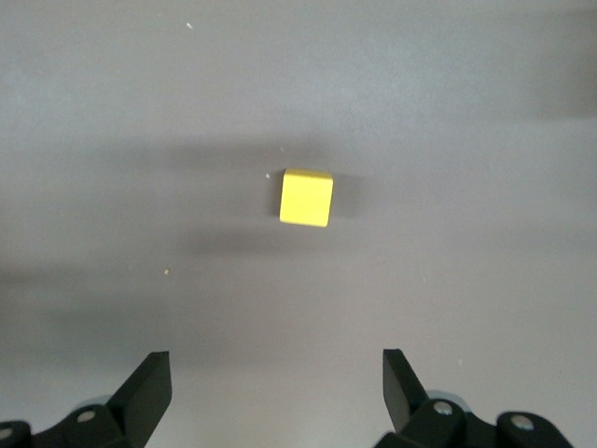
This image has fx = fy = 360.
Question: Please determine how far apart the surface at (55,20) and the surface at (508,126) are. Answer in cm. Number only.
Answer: 49.1

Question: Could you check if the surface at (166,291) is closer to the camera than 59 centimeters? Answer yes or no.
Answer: yes

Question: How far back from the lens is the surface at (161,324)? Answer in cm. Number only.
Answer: 46.6

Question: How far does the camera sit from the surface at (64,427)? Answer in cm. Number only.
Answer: 9.9

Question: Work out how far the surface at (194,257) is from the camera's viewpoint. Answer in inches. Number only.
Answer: 17.3

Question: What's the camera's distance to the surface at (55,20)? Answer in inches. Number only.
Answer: 14.6

